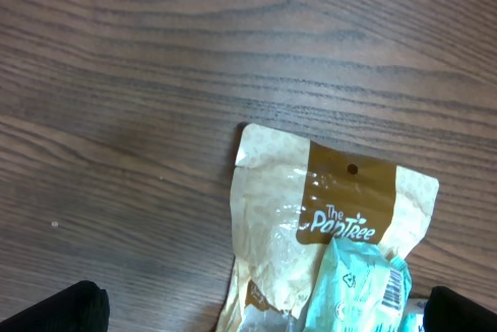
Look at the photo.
(1) If the hand sits mid-frame, which side of it, left or right, has more room to spare because of the small teal pack at <362, 288>?
Solution: left
(2) From the wrist camera's view, if the gripper slides right, is it moving away from or toward the small teal pack at <362, 288>?
Solution: toward
